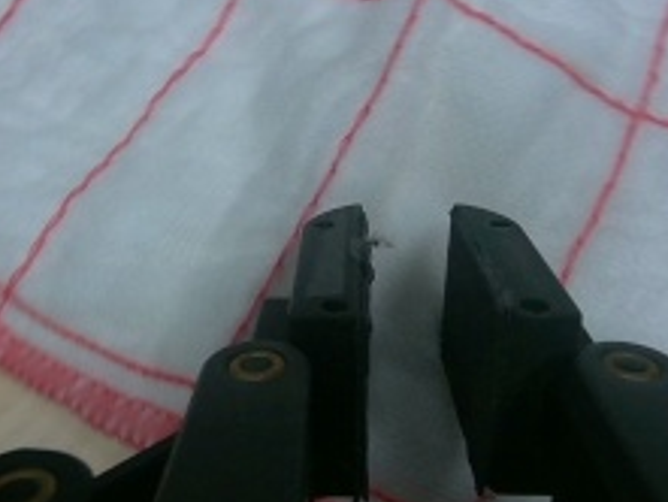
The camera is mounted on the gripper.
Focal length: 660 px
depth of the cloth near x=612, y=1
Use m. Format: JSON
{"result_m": 0.137}
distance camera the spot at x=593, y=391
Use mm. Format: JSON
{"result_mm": 65}
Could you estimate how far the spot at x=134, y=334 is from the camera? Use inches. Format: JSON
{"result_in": 4.7}
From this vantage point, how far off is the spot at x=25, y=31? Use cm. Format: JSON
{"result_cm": 15.2}
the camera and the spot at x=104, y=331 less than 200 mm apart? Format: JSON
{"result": true}
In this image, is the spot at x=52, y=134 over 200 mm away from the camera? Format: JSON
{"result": false}
